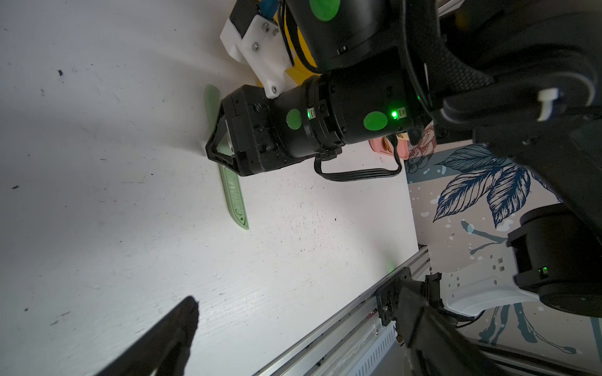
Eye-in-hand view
**Question:** the depth at the spot at column 130, row 51 in centimeters? Digits only.
**Answer:** 21.0

**Question:** What's the depth of the spot at column 266, row 228 in this frame in centimeters? Digits only.
**Answer:** 29.1

**Question:** What distance separates the spot at column 176, row 278 from the camera in centimeters? Digits only.
**Answer:** 20.9

**Question:** Which one is closer to the lens, the spot at column 119, row 53 or the spot at column 61, row 54, in this image?
**Answer:** spot at column 61, row 54

**Question:** How far are the spot at column 266, row 228 and the spot at column 132, row 202 from each other in centimeters? Digits only.
**Answer:** 15.1

**Question:** Please tell me the depth of the spot at column 105, row 108 as seen from the camera. Answer in centimeters. Digits only.
**Answer:** 19.1

**Question:** What's the straight distance from the spot at column 176, row 278 over to the spot at column 119, row 53 in centimeters? Digits only.
**Answer:** 21.3

